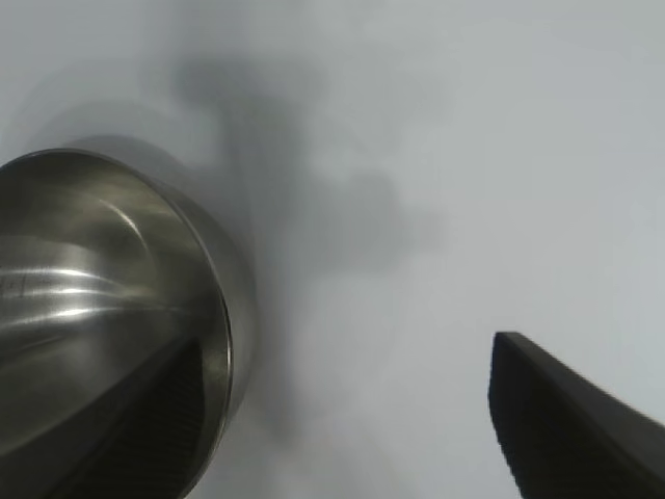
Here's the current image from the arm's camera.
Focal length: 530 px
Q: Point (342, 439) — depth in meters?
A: It's roughly 0.317 meters from the lens.
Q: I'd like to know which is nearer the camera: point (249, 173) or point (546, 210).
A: Point (546, 210) is closest.
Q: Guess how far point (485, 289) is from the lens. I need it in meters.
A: Maybe 0.295 meters.
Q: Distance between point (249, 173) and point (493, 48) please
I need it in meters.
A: ~0.158 meters
